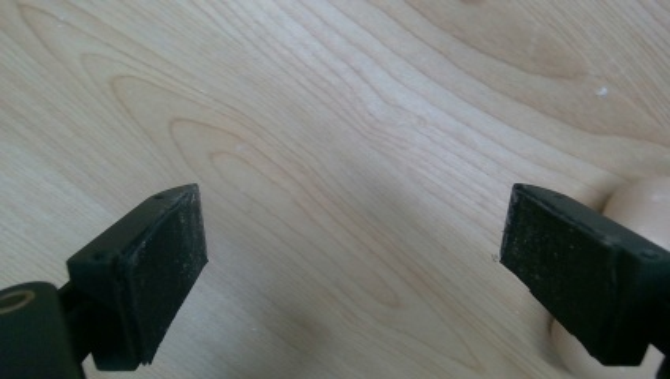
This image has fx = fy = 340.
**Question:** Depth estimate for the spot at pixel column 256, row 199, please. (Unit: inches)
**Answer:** 6 inches.

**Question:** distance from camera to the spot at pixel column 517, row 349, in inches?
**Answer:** 6 inches.

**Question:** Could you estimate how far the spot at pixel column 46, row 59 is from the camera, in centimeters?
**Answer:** 14 centimeters.

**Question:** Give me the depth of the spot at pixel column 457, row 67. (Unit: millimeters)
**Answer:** 146 millimeters.

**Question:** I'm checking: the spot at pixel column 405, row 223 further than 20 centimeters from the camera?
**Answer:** No.

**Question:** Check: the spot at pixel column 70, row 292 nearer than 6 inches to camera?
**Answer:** Yes.

